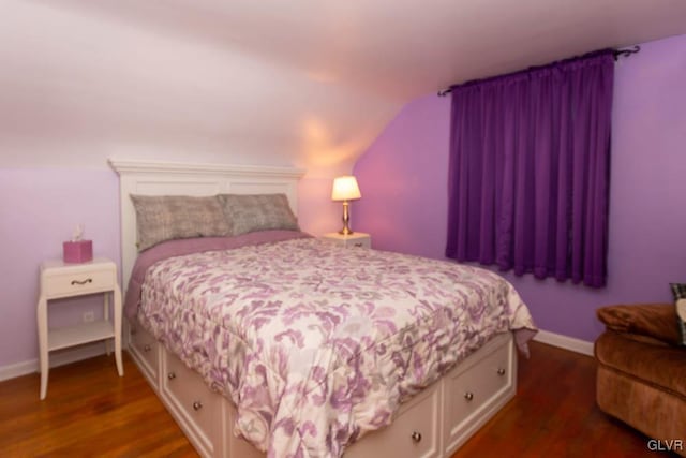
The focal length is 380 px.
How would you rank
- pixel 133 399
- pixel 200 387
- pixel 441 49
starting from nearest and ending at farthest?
pixel 200 387 < pixel 133 399 < pixel 441 49

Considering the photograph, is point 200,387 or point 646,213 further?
point 646,213

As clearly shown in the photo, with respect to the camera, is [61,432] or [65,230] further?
[65,230]

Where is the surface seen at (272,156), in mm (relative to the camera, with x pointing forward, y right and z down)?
(3617, -677, -703)

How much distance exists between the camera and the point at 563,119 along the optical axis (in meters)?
2.75

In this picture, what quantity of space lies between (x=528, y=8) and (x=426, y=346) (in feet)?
5.97

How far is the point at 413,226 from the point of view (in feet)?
12.7

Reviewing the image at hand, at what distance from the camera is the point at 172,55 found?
2309 millimetres

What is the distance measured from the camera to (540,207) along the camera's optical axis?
2.88m

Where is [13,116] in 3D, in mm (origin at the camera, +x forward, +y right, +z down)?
(2184, -1919, -655)

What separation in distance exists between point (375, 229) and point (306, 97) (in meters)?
1.70

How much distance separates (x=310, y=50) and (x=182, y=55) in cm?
80

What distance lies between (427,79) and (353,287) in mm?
2259

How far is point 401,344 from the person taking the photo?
135 centimetres

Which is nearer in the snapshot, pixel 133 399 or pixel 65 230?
pixel 133 399

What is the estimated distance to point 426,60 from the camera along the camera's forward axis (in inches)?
107

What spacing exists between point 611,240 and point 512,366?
4.14 feet

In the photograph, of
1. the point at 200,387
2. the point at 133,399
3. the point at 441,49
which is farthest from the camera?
the point at 441,49

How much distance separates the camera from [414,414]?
149 centimetres

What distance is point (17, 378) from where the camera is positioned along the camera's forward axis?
2375mm

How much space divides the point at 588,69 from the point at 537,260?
141 cm

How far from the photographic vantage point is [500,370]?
6.66 feet

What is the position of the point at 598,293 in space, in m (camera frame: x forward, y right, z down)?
(2.72, 1.85, 0.47)
